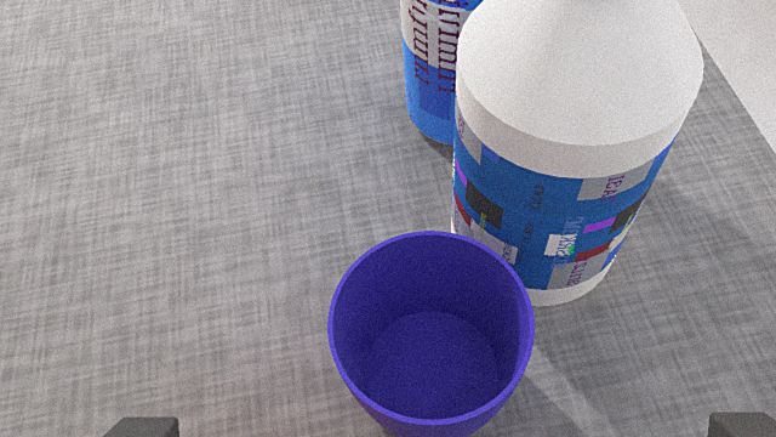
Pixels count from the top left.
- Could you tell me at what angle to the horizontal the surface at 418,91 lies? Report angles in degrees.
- 90 deg
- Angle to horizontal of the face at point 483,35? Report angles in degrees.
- 54 deg
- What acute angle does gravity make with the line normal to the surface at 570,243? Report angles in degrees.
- 90 deg
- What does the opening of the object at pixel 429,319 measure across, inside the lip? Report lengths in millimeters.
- 59 mm
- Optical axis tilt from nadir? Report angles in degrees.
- 32 deg
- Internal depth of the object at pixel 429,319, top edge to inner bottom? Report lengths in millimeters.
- 50 mm
